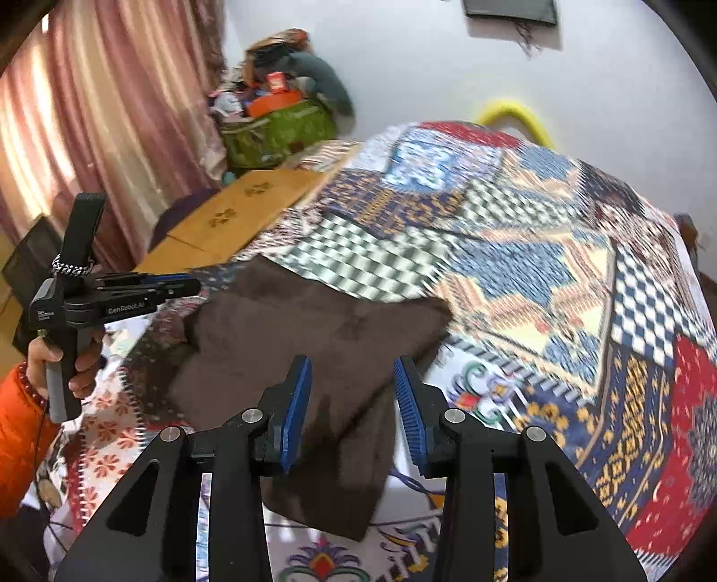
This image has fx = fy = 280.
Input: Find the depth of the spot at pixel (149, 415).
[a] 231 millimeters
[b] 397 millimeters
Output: a
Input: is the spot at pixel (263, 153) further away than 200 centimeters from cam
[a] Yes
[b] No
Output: b
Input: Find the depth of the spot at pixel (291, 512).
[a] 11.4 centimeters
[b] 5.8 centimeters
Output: a
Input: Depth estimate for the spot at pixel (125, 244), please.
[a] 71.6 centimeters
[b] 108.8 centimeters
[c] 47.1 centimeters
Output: b
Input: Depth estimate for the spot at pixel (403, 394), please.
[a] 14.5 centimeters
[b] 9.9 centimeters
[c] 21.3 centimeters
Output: b
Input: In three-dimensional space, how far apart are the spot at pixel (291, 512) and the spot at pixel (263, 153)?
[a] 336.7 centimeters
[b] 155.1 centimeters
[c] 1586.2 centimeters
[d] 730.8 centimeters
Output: b
